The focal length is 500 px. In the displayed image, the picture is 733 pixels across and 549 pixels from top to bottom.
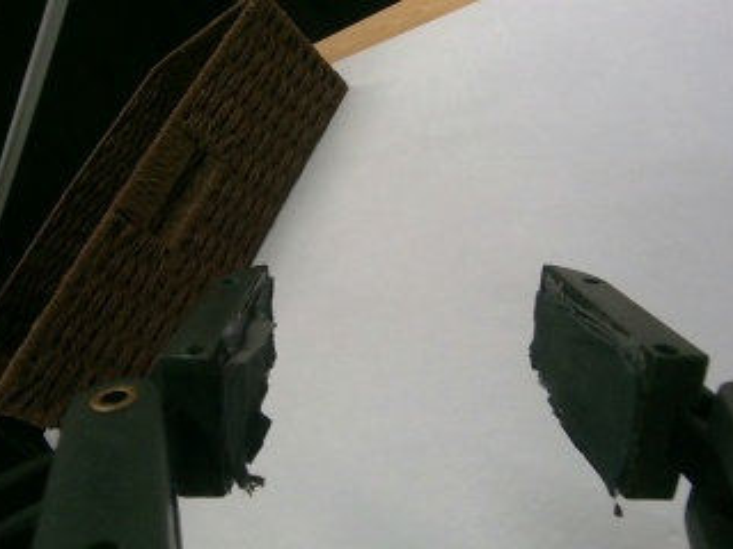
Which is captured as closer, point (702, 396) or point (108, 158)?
point (702, 396)

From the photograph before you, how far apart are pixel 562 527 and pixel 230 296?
15.2cm

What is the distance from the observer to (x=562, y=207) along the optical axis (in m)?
0.25

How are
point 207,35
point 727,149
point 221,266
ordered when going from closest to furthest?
point 727,149, point 221,266, point 207,35

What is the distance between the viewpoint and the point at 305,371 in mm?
312

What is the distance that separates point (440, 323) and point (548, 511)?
103 mm

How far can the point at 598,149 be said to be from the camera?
0.812 feet

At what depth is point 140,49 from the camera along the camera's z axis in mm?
1222

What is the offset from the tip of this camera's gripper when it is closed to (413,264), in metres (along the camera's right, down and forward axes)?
(0.020, -0.013, 0.185)

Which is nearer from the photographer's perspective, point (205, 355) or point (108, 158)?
point (205, 355)

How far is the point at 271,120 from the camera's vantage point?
429 mm

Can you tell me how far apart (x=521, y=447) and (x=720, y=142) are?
0.497 feet

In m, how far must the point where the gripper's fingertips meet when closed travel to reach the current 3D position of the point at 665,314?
0.13

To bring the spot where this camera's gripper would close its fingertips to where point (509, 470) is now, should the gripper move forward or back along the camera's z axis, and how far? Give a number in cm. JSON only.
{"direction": "forward", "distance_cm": 8.6}

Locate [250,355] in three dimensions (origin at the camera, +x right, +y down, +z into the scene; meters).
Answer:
(-0.019, 0.014, 0.083)

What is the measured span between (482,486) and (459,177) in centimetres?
18.1

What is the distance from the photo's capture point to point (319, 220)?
15.42 inches

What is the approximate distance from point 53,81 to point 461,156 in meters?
1.16

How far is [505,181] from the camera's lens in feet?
0.92

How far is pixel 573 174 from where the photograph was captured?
25.1cm

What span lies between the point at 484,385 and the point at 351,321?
106mm

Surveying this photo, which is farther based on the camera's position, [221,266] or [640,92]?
[221,266]

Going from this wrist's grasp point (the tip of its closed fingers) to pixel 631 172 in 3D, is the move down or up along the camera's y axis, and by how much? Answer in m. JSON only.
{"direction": "up", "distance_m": 0.053}

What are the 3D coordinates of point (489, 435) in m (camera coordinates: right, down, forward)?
(0.052, 0.068, 0.211)

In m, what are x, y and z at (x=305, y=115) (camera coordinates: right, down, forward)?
(-0.055, -0.145, 0.453)

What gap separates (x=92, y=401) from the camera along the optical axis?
6.7 cm

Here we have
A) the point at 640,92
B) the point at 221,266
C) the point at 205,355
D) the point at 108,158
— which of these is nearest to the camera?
the point at 205,355
